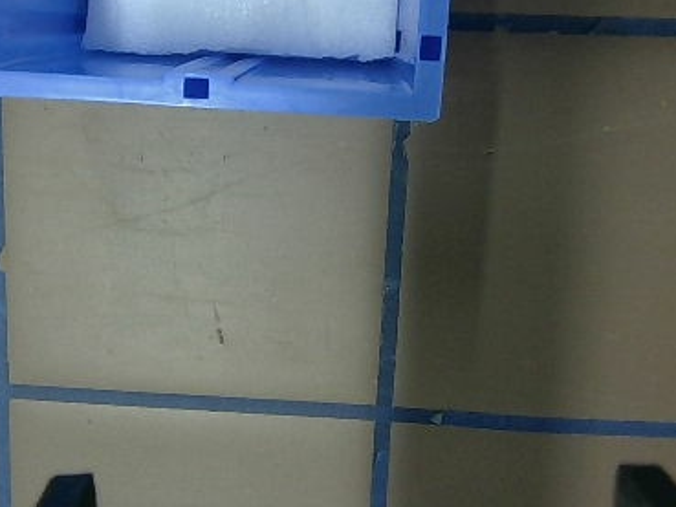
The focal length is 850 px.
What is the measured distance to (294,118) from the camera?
1.588ft

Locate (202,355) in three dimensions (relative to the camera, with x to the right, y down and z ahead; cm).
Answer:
(-8.3, 6.3, 52.3)

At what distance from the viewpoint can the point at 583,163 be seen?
1.616ft

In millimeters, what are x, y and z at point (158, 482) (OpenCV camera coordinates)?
(-114, 145, 546)

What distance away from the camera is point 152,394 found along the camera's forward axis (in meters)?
0.53

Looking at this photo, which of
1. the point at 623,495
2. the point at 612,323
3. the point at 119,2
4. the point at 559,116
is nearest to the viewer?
the point at 623,495

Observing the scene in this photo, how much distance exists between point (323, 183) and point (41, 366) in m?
0.21

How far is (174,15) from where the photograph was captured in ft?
1.43

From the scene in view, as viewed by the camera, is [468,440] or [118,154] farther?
[468,440]

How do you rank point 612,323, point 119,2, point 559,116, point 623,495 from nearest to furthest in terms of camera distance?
point 623,495, point 119,2, point 559,116, point 612,323

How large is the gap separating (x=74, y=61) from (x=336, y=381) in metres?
0.25

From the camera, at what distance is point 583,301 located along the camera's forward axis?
1.687ft

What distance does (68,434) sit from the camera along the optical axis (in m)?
0.54

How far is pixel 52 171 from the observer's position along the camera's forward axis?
0.49 metres

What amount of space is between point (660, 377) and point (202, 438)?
280 millimetres

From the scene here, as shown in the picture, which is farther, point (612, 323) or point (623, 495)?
point (612, 323)

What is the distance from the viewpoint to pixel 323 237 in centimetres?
50.3

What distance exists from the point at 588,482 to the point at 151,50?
1.209ft

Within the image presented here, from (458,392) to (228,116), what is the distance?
21.7cm

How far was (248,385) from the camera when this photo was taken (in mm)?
528

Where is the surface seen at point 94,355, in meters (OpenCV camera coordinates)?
(-0.151, 0.063, 0.523)

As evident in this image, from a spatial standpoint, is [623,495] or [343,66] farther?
[343,66]

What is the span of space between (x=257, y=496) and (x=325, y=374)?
94 millimetres
